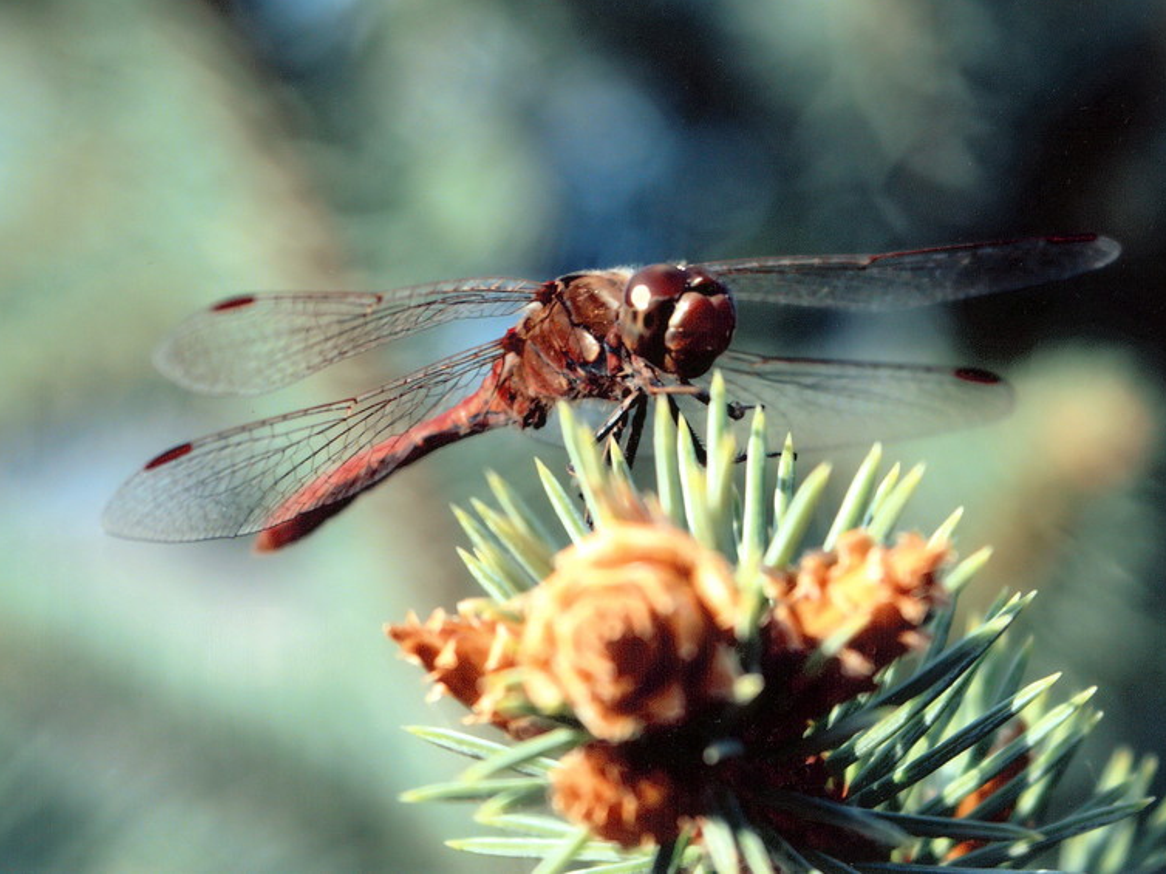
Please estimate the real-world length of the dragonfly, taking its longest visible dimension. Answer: roughly 5.4 centimeters
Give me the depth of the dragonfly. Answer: roughly 6.4 centimeters
